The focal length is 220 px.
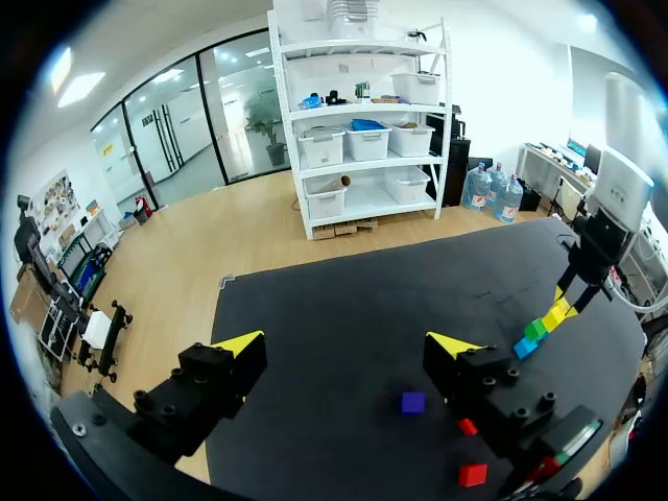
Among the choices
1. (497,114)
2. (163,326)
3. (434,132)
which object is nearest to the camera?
(163,326)

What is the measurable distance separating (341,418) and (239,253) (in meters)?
1.693

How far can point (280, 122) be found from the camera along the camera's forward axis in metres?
2.443

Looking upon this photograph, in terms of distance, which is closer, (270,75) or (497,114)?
(497,114)

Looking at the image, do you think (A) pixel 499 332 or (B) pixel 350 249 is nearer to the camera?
(A) pixel 499 332

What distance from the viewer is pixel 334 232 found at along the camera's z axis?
5.605ft

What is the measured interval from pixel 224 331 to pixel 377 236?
4.774 feet

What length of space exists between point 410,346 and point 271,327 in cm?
24.1

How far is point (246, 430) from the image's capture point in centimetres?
22.2

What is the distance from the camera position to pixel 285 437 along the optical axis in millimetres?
220

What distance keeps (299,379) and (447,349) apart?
0.928ft

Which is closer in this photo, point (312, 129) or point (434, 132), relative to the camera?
point (312, 129)

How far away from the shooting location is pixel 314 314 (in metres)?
0.381

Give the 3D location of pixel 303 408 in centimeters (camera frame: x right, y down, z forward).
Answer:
(-5.9, 22.1, 25.7)

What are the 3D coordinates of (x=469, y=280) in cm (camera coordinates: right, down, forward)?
(26.3, 5.3, 40.7)

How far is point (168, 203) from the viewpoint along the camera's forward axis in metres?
2.708

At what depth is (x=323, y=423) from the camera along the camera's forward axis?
0.784ft

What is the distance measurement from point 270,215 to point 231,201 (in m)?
0.778

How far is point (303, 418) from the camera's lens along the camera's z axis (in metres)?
0.245

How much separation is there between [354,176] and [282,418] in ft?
6.425

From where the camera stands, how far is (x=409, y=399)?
0.234 meters

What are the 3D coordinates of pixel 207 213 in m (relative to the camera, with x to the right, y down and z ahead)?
(-1.656, -0.503, 2.257)

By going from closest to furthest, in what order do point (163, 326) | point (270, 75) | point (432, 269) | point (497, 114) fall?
point (432, 269) < point (163, 326) < point (497, 114) < point (270, 75)
